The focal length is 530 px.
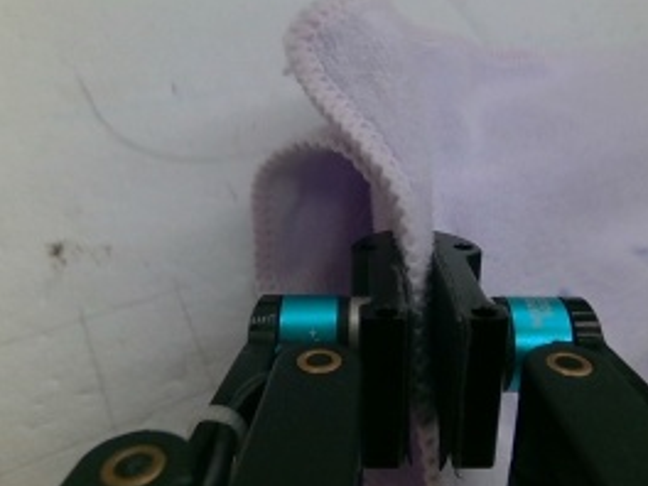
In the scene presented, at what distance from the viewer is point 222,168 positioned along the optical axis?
14.3 cm

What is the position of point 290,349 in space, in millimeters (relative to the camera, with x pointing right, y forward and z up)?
(-4, 73, -15)

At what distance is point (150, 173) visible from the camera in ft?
0.449

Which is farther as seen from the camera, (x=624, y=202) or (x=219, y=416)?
(x=624, y=202)

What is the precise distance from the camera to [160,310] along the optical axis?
11.8cm

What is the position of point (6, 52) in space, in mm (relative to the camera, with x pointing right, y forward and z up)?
(-85, 148, 51)

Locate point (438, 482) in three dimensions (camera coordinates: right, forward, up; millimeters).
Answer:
(18, 83, -38)

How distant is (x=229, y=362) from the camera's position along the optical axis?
0.375 feet

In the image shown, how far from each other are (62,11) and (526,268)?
152mm

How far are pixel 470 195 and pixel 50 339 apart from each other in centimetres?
10.7

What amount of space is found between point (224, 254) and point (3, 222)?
0.158 ft

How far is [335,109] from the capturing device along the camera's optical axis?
3.77 inches

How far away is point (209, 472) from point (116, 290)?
6.9 cm

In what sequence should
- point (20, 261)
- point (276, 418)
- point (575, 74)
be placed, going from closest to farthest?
point (276, 418) < point (20, 261) < point (575, 74)

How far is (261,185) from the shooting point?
4.59 inches

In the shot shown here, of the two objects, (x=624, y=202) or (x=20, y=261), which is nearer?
(x=20, y=261)

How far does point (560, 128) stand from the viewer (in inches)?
6.75

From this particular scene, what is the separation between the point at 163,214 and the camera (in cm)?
13.1

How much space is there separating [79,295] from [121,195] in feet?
0.092

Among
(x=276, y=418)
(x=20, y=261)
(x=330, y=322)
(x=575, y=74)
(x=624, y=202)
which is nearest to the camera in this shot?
(x=276, y=418)

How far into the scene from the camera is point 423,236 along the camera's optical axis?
93 mm

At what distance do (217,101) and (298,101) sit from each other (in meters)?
0.024

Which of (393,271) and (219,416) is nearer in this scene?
(219,416)
